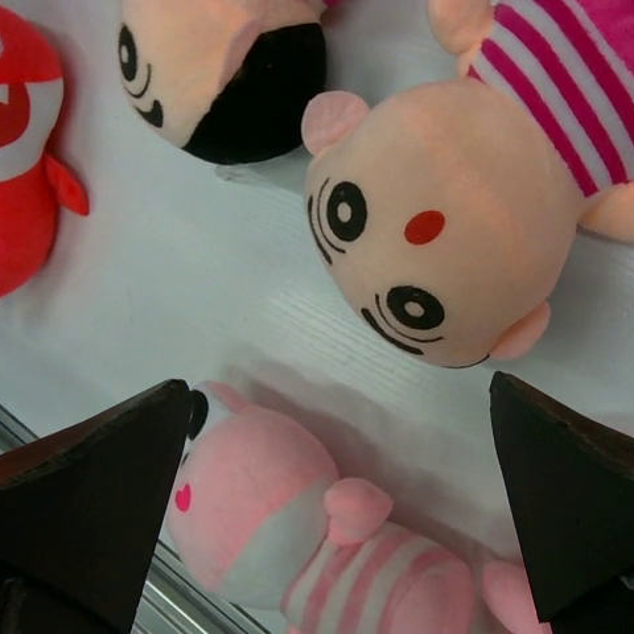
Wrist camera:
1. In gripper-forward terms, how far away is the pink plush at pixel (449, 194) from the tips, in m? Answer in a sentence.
Along the tool axis, the pink plush at pixel (449, 194) sits beyond the tool tip by 0.061 meters.
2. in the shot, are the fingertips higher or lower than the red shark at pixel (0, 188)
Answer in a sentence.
The fingertips are lower in the shot.
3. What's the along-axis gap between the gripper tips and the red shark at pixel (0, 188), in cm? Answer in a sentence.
The approach depth from the fingertips to the red shark at pixel (0, 188) is about 20.1 centimeters.
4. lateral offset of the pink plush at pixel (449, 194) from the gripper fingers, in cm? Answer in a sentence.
With respect to the gripper tips, the lateral displacement of the pink plush at pixel (449, 194) is 3.6 centimeters right.
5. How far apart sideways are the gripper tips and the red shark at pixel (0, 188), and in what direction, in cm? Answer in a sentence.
With respect to the gripper tips, the lateral displacement of the red shark at pixel (0, 188) is 22.5 centimeters left.
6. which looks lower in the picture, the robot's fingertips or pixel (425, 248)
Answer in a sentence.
The robot's fingertips are lower in the picture.
